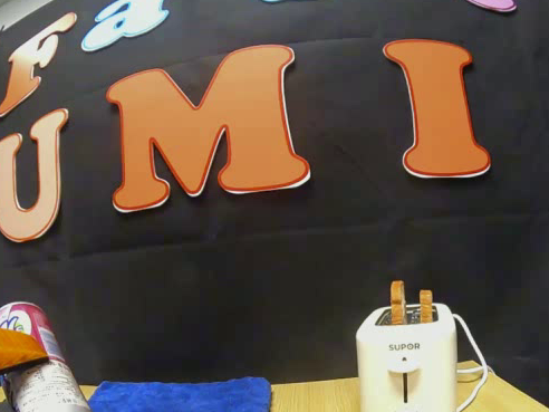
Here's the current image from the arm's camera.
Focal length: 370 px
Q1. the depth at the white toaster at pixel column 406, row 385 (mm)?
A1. 327

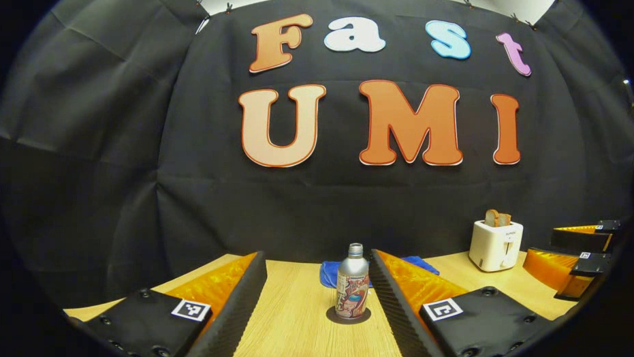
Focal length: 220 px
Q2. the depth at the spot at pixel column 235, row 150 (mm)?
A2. 763

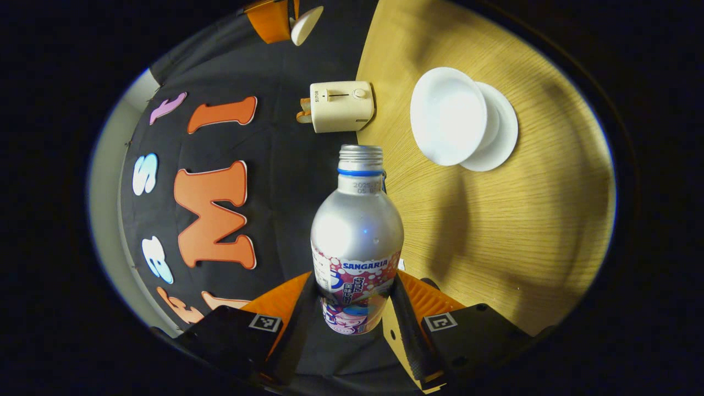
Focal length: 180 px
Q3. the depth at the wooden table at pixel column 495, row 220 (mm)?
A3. 135

